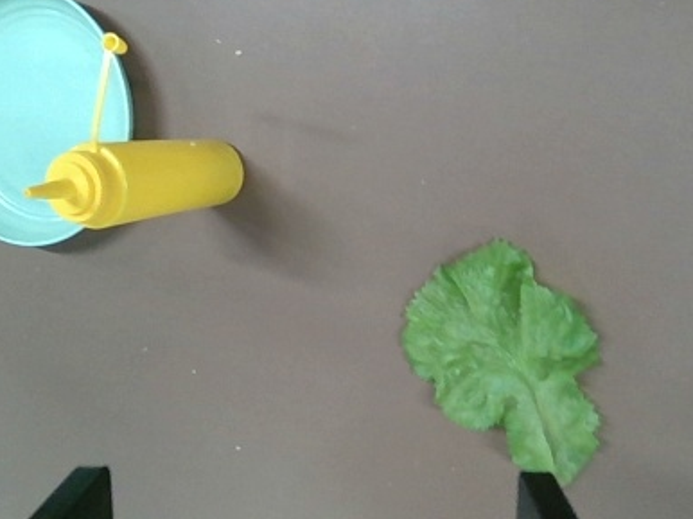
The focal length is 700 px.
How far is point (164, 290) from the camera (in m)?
0.534
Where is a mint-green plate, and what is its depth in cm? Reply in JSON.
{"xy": [9, 83], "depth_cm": 54.7}
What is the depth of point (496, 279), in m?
0.439
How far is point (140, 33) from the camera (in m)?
0.510
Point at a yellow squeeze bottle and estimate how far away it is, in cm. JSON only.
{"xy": [101, 185], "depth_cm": 36.2}
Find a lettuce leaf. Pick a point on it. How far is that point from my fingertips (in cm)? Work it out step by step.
Where the fingertips would meet: at (321, 487), depth ≈ 16.4 cm
Lettuce leaf: at (503, 347), depth ≈ 44.5 cm
Ahead = object depth - fingertip depth = 44.5 - 16.4 = 28.1 cm
Right of the fingertips ≈ 9.8 cm
Down from the fingertips ≈ 1.2 cm
Total distance = √(ahead² + right² + down²) = √(28.1² + 9.8² + 1.2²) = 29.8 cm
